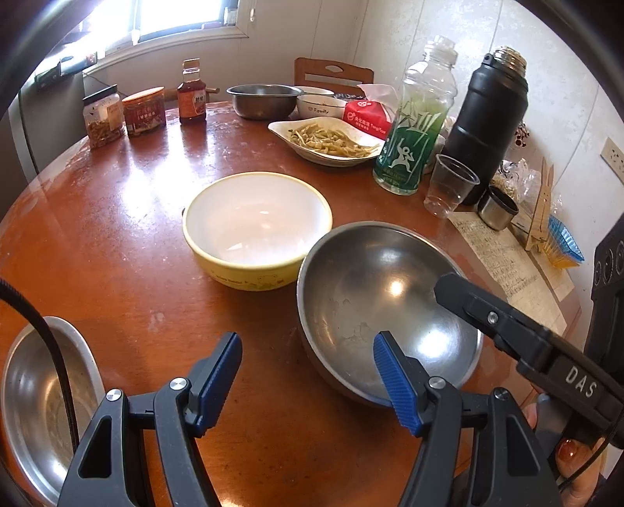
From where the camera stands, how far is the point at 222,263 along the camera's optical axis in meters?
0.135

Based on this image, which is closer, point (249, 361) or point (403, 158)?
point (249, 361)

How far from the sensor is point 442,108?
19.5cm

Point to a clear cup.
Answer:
(449, 187)

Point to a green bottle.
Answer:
(417, 129)

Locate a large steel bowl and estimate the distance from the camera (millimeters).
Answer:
(386,308), 154 millimeters

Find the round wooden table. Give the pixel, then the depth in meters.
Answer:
(129, 202), 0.223 meters

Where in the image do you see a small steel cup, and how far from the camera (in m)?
[497,207], 0.274 m

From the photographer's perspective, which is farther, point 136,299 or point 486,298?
point 136,299

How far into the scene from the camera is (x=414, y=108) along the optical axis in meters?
0.207

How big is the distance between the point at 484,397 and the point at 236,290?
17.3 centimetres

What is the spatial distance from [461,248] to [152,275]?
0.338m

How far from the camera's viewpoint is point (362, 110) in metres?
0.342

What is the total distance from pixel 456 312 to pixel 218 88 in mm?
1297

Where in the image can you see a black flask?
[491,124]

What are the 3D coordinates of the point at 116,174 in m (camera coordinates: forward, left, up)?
(0.259, 0.302, 0.153)

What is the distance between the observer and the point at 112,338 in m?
0.133

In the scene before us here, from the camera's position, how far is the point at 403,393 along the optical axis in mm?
74

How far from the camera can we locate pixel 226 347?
0.325 ft

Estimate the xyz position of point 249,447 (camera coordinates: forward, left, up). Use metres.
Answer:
(0.113, 0.036, -0.106)

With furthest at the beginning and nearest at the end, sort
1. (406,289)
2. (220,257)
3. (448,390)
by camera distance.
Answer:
(220,257), (406,289), (448,390)

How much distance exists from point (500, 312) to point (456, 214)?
28.1cm

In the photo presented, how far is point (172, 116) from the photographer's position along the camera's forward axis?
42.8cm
